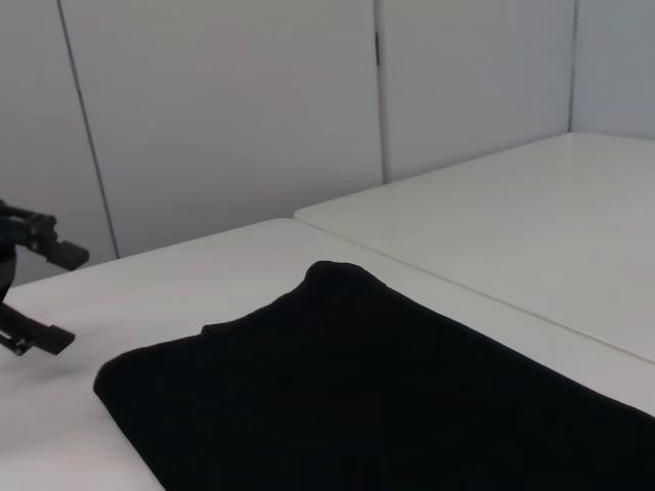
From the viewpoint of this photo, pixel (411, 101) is 94.7 centimetres away.
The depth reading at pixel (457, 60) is 96.3 centimetres.
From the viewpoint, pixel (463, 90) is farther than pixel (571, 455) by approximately 63.5 centimetres.
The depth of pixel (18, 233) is 44.7 centimetres.
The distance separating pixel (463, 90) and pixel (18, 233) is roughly 72.8 centimetres.
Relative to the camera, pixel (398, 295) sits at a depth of 56.2 centimetres.
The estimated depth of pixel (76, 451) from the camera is 40.1 centimetres.
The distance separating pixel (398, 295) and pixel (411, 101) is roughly 47.1 centimetres.
